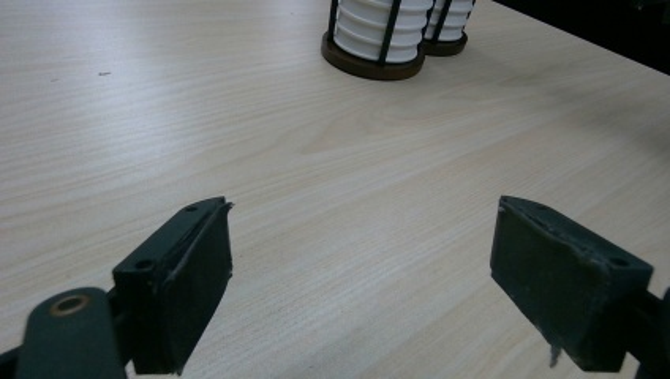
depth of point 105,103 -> The distance between the lens and point 105,103 is 242 mm.
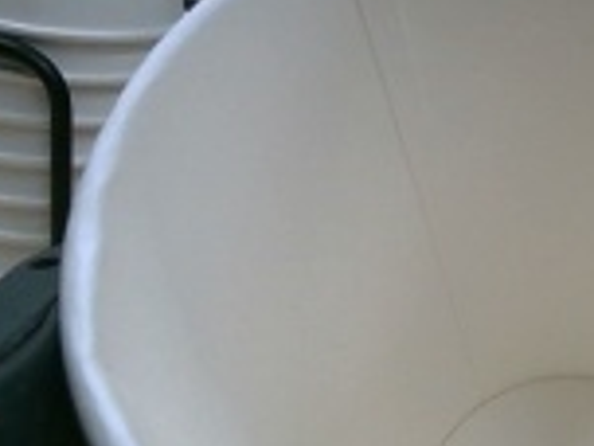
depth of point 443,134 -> The distance between the lens and point 443,134 is 106 mm.
